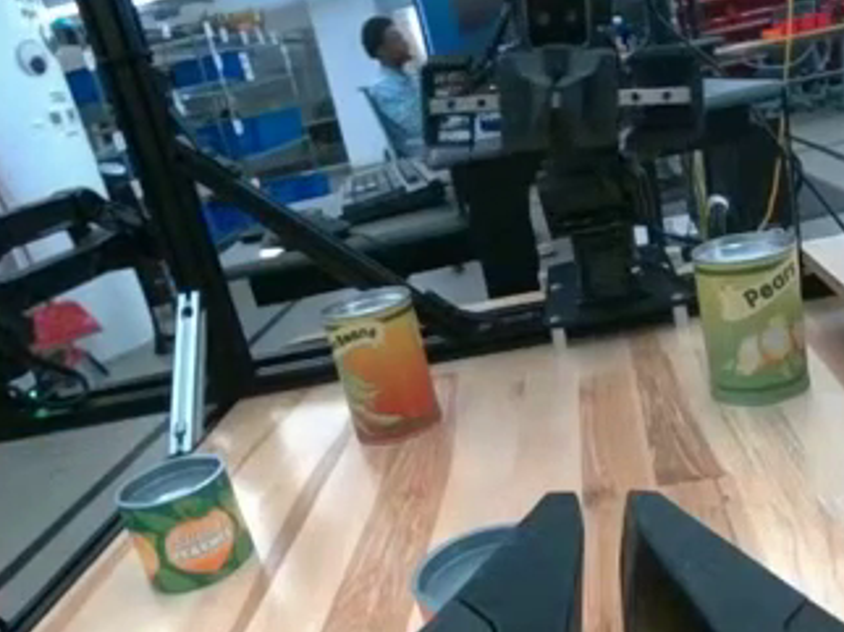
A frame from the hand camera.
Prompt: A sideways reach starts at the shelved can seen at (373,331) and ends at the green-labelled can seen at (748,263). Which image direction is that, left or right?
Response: Right.

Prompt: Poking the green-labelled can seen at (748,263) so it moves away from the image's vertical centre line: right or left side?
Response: Left.

